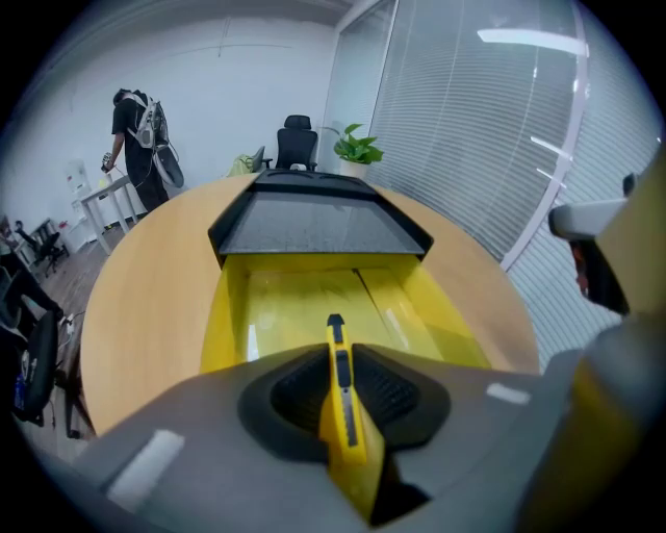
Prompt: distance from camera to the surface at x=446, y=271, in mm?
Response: Approximately 257 mm.

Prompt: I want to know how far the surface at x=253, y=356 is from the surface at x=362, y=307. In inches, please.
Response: Approximately 4.4 in.

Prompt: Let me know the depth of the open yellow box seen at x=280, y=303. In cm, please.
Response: Approximately 14.7 cm.

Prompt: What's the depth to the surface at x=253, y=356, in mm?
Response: Approximately 109 mm.

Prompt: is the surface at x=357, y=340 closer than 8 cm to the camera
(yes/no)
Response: No.

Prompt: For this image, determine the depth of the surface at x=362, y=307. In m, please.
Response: Approximately 0.160 m.

